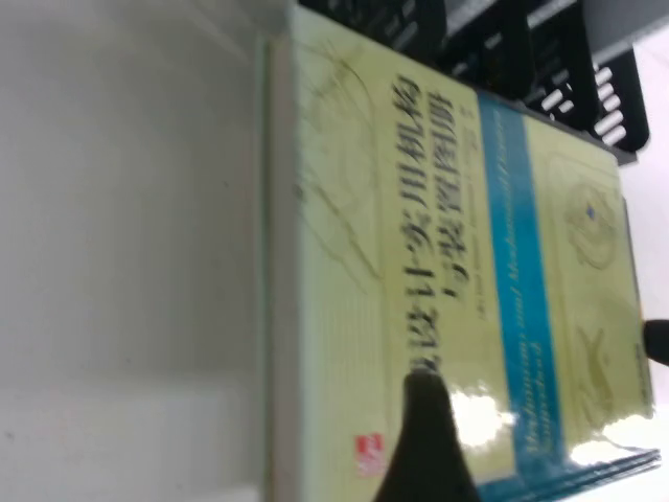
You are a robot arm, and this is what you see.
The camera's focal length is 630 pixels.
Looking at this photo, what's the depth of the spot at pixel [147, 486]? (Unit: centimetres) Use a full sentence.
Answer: The camera sees the spot at pixel [147, 486] at a depth of 25.6 centimetres.
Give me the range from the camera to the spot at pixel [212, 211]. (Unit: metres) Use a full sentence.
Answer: Looking through the camera, the spot at pixel [212, 211] is about 0.309 metres away.
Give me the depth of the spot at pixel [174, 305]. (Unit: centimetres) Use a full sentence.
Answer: The distance from the camera to the spot at pixel [174, 305] is 28.3 centimetres.
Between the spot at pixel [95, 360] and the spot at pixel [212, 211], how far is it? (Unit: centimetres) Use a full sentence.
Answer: The Euclidean distance from the spot at pixel [212, 211] to the spot at pixel [95, 360] measures 9.2 centimetres.
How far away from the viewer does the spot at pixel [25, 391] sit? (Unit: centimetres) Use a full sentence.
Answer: From the viewpoint of this photo, the spot at pixel [25, 391] is 23.2 centimetres away.
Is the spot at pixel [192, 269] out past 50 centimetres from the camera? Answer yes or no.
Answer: no
